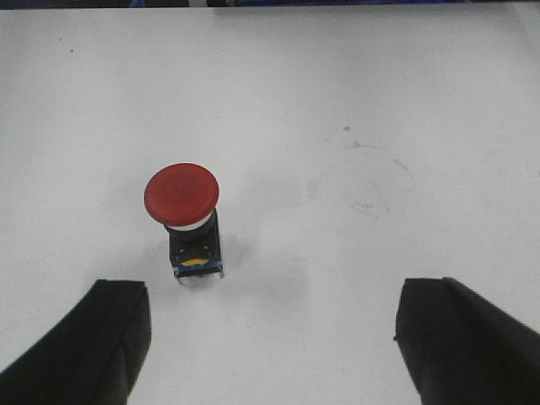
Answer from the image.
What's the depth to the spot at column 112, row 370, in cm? About 8.2 cm
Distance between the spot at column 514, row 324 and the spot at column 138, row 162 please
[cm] About 29.0 cm
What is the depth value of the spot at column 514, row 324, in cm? About 8.8 cm
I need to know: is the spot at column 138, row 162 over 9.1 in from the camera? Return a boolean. True
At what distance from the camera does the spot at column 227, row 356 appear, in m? About 0.260 m
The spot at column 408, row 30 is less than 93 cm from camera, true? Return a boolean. True
